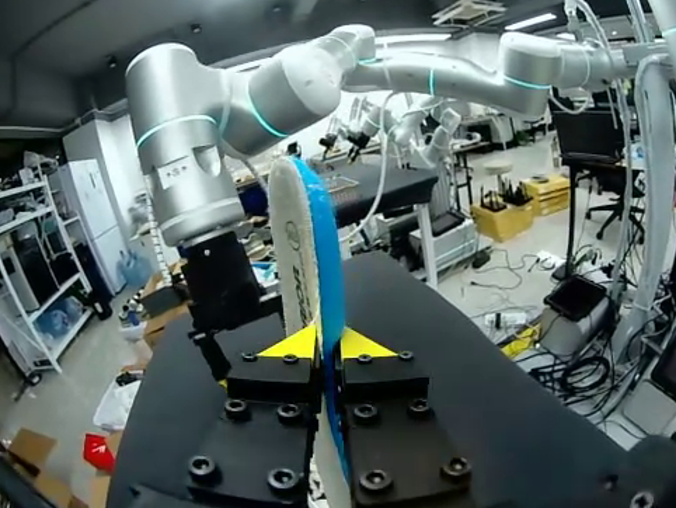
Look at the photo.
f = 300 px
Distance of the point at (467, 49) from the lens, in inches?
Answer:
178.3 inches
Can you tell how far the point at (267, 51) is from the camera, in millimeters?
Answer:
3682 millimeters
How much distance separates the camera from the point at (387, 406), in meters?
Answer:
0.076 meters
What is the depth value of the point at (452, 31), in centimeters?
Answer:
418.1 centimeters
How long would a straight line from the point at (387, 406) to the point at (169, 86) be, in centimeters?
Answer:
33.7 centimeters
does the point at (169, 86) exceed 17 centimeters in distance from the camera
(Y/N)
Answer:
Y
